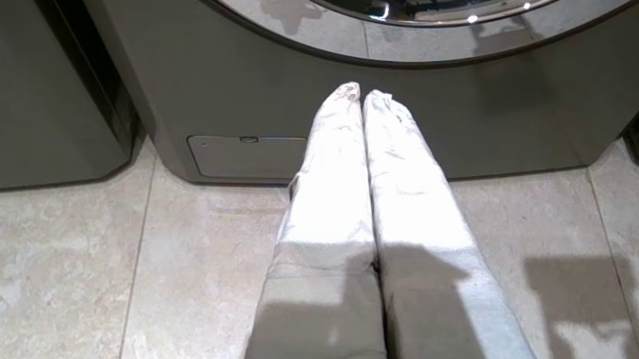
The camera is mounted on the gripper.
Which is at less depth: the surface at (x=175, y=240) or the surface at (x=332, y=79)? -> The surface at (x=332, y=79)
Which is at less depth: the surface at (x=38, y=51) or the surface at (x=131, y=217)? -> The surface at (x=38, y=51)
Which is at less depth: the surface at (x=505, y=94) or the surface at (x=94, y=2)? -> The surface at (x=94, y=2)
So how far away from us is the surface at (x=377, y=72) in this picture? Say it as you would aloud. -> Fifty-seven centimetres
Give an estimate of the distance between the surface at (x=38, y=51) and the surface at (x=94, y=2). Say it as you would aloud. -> Twelve centimetres
